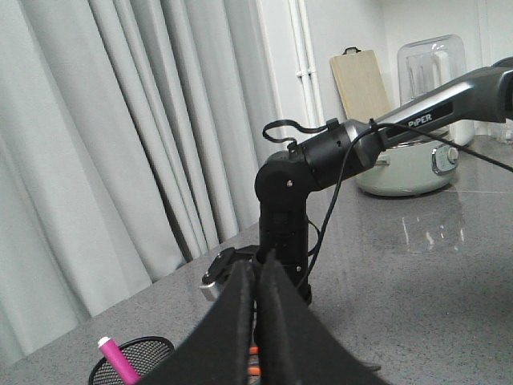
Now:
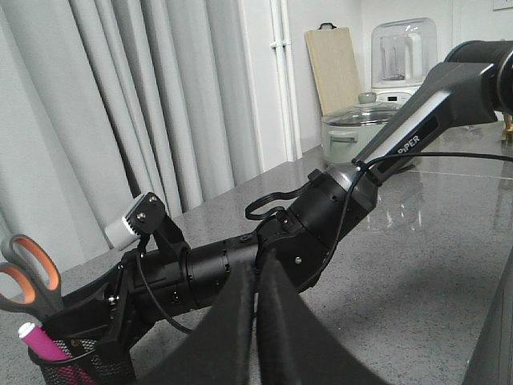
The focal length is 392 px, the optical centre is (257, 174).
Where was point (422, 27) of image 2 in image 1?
[449, 44]
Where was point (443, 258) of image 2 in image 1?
[487, 284]
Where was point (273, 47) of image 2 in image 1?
[299, 76]
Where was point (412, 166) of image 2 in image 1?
[449, 185]
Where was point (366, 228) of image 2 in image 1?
[405, 251]
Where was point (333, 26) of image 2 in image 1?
[358, 50]
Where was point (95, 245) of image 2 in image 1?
[139, 279]
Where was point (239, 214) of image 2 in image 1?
hidden
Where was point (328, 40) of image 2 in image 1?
[353, 64]
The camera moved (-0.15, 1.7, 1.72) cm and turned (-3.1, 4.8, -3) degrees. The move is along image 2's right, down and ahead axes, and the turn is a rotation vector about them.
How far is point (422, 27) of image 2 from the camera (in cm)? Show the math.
Match in image 1: (449, 44)
Lens distortion: small
With the camera's turn undone = (449, 44) rotated by (3.1, -4.8, 3) degrees = (420, 35)
Parallax in y = 35 - 27 = 8 px, too small to triangulate
Depth by eye ~ 121.8 cm
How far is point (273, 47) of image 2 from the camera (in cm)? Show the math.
Match in image 1: (299, 76)
Lens distortion: small
With the camera's turn undone = (299, 76) rotated by (3.1, -4.8, 3) degrees = (272, 55)
Parallax in y = 55 - 47 = 8 px, too small to triangulate
Depth by eye ~ 112.6 cm
